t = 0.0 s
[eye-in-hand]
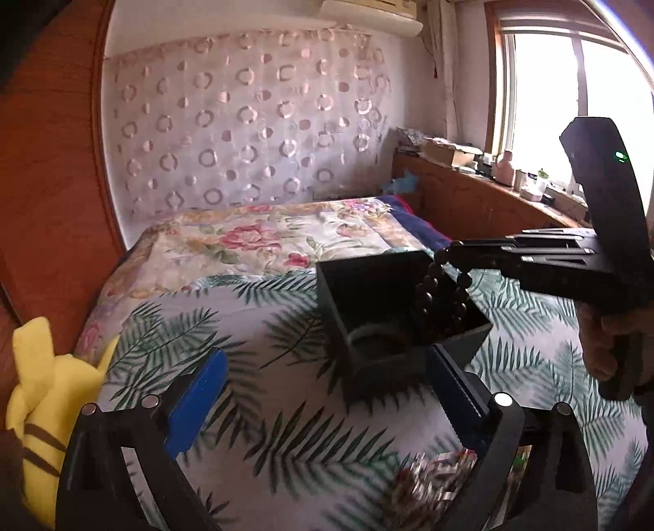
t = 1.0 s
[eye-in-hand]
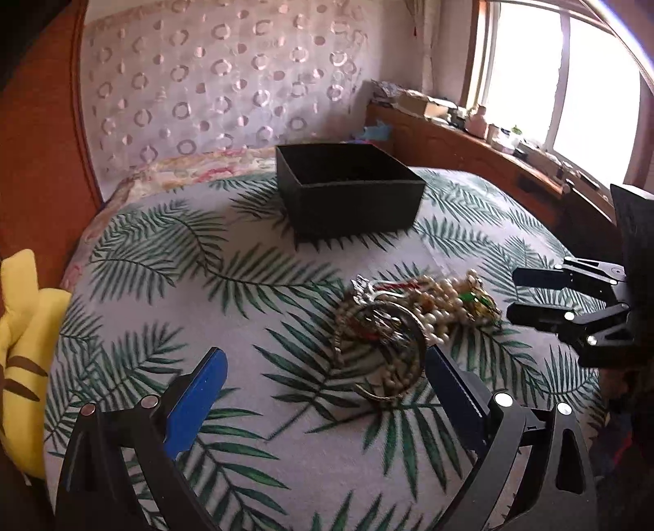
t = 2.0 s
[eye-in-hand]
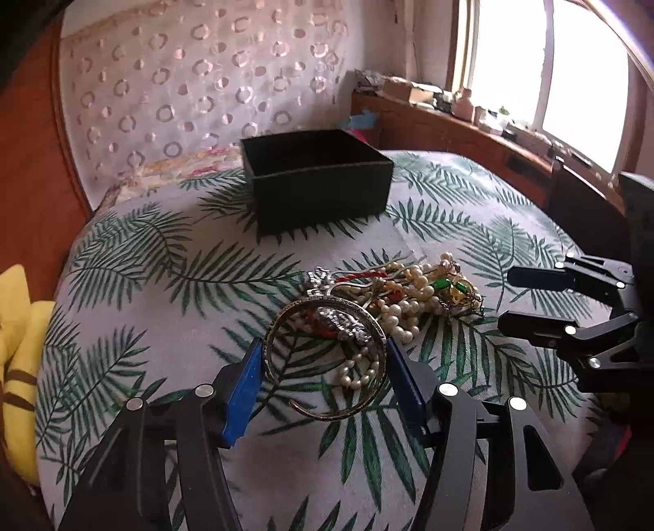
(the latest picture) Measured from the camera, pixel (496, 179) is 35.7 centimetres away.
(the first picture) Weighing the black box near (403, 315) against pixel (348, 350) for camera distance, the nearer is pixel (348, 350).
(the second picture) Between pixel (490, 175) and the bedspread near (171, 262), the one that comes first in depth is the bedspread near (171, 262).
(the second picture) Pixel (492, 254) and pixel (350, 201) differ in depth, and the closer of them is pixel (350, 201).
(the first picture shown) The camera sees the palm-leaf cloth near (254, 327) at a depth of 25.0 centimetres.
